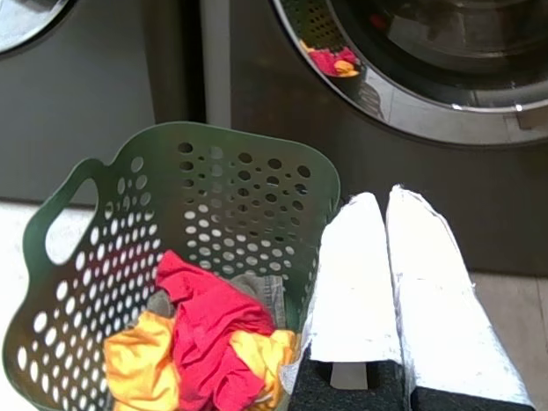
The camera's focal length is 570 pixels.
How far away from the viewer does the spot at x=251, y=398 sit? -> Approx. 64.4 centimeters
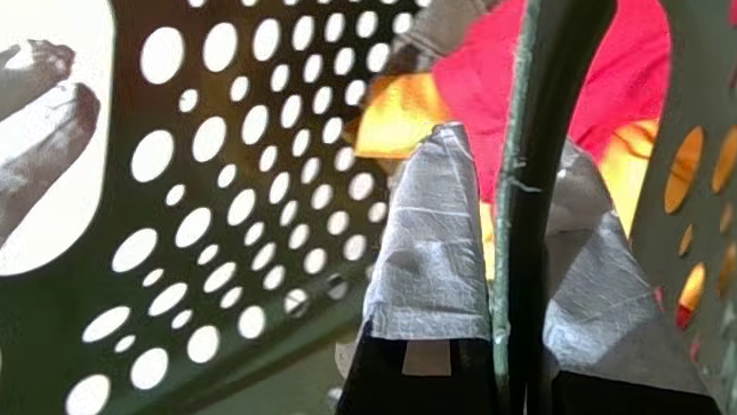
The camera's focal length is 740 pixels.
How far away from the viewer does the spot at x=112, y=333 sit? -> Approx. 24.0 centimeters
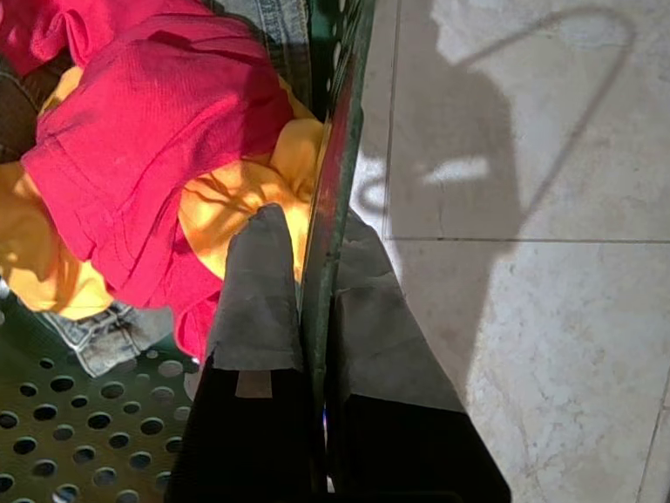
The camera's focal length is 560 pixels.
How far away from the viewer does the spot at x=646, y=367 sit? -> Approx. 68.5 centimeters
